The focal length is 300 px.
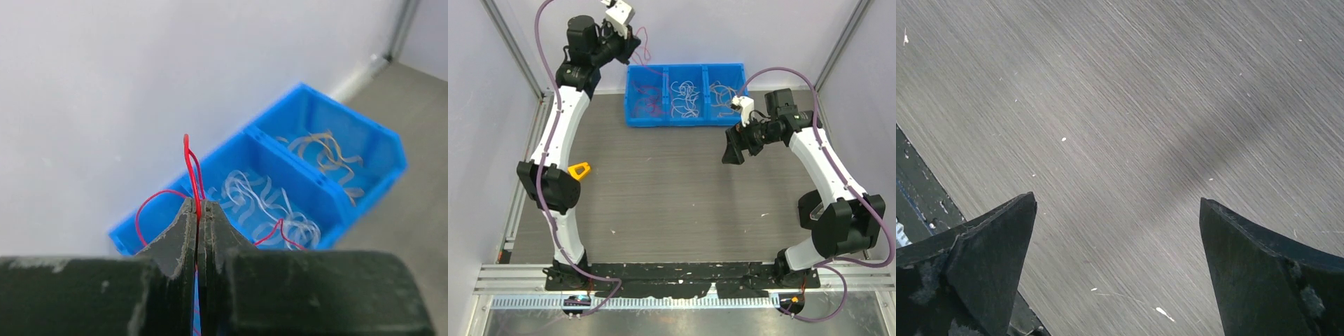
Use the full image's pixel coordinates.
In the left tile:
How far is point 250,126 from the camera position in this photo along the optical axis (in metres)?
0.558

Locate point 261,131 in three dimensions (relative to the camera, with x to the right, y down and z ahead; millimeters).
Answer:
(65, -66, 550)

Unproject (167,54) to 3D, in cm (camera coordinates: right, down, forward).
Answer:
(-6.9, -13.7, 36.3)

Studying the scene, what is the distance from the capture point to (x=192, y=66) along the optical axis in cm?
39.9

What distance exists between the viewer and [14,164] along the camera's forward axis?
0.309 metres

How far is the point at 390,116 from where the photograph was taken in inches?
26.34

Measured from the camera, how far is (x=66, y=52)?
28.3 centimetres

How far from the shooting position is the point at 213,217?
0.377 ft

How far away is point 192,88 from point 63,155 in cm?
19.1

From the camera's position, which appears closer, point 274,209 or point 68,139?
point 68,139

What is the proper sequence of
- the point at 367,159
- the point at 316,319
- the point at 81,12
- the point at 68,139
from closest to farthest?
1. the point at 316,319
2. the point at 81,12
3. the point at 68,139
4. the point at 367,159

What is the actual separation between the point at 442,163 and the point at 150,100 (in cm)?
55.2

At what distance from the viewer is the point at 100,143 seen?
0.369 meters

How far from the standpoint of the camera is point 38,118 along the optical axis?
299mm

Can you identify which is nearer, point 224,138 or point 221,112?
point 221,112

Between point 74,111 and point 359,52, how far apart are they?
638 mm

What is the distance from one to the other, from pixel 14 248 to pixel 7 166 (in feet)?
0.417
